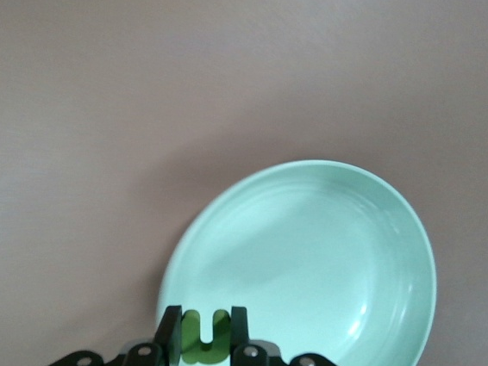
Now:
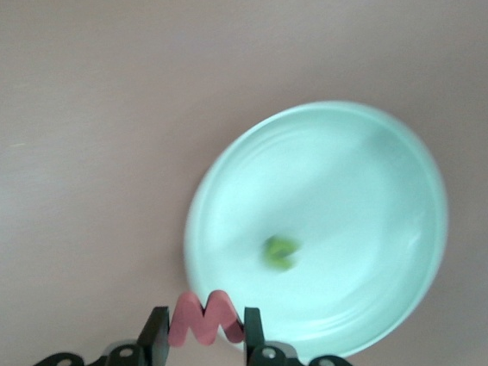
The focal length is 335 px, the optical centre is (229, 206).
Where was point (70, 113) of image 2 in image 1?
[40, 153]
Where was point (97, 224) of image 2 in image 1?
[62, 281]
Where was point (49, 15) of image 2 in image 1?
[25, 44]
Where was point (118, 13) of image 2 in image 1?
[105, 48]
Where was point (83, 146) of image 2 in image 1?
[52, 192]
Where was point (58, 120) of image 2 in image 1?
[24, 161]
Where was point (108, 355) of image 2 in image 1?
on the gripper
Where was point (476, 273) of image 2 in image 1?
[469, 337]
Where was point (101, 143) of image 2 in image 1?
[74, 189]
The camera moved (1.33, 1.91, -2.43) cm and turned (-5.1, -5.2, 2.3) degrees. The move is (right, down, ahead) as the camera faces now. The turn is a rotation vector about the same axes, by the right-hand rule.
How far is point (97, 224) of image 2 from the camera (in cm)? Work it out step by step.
In image 1: (62, 281)
Lens distortion: small
Corrected for the turn = (62, 281) rotated by (5.1, 5.2, -2.3) degrees = (103, 254)
Disparity in y = 254 - 224 = 30 px
Pixels from centre = 254 - 206 = 48 px
Depth = (focal length * move down - pixels from centre * move ahead) / disparity = (335 * 1.91 - 48 * (-2.43)) / 30 = (639.85 - (-116.64)) / 30 = 756.49 / 30 = 25.2 cm
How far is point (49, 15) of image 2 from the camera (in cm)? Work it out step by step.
In image 1: (25, 44)
Lens distortion: small
Corrected for the turn = (25, 44) rotated by (5.1, 5.2, -2.3) degrees = (50, 23)
Disparity in y = 23 - 15 = 8 px, too small to triangulate
Depth by eye ~ 21.9 cm
